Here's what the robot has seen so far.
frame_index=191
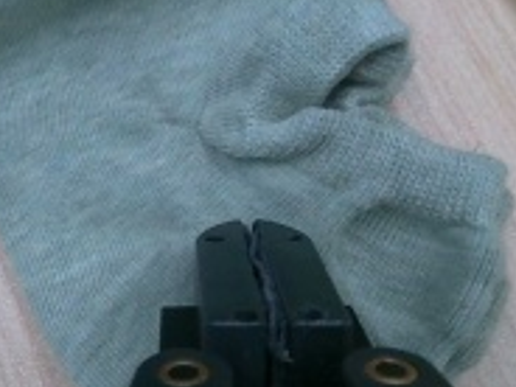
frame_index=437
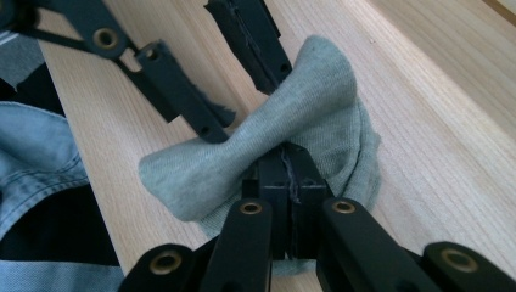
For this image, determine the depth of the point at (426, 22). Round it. Looks like 14 cm.
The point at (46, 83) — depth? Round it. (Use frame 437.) I'd say 28 cm.
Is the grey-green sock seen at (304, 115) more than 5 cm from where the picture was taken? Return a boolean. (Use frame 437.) True
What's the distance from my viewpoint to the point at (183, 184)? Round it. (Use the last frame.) About 8 cm from the camera.
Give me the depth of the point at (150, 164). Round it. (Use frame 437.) About 9 cm.
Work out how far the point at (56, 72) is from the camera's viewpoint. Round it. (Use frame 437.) The camera is 16 cm from the point at (56, 72).
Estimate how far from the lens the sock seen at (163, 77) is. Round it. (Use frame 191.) The camera is 11 cm from the sock seen at (163, 77).
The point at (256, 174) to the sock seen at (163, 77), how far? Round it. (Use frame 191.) Approximately 3 cm.
